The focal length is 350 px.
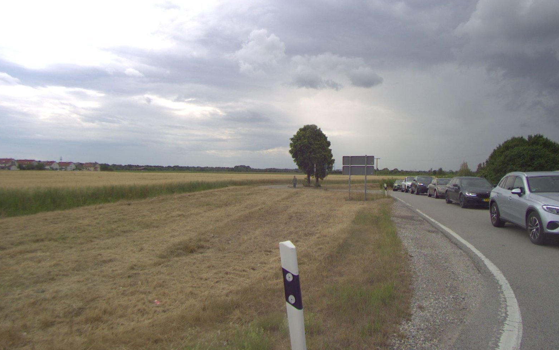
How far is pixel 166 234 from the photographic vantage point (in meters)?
9.40

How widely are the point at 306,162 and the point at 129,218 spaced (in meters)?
36.7

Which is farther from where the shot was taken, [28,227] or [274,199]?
[274,199]

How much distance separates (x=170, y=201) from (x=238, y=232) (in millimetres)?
11089

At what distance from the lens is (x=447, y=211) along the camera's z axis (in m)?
14.8

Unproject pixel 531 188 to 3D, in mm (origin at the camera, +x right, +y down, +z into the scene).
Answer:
(6186, 322, 8532)

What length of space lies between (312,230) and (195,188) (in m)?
24.6

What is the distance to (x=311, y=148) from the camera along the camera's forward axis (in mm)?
46283

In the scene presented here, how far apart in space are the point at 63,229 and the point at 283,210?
856 cm

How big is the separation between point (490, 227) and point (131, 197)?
61.7 ft

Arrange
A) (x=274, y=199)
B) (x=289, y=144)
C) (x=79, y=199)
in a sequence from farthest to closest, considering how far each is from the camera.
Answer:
(x=289, y=144), (x=274, y=199), (x=79, y=199)

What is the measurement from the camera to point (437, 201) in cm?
1969

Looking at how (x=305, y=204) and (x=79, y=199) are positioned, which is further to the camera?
(x=305, y=204)

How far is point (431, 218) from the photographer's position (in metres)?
12.4

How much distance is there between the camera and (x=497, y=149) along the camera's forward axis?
5597 cm

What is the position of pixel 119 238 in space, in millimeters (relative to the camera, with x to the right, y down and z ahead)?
(-3931, 1498, 8792)

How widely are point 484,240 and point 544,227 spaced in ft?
3.93

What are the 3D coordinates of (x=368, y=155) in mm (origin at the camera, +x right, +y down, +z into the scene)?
(5957, -1273, 23363)

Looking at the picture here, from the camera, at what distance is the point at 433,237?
8858mm

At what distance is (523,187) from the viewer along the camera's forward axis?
347 inches

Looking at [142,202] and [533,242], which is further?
[142,202]

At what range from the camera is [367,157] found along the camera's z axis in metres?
23.0

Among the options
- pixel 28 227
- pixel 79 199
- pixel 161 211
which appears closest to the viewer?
pixel 28 227
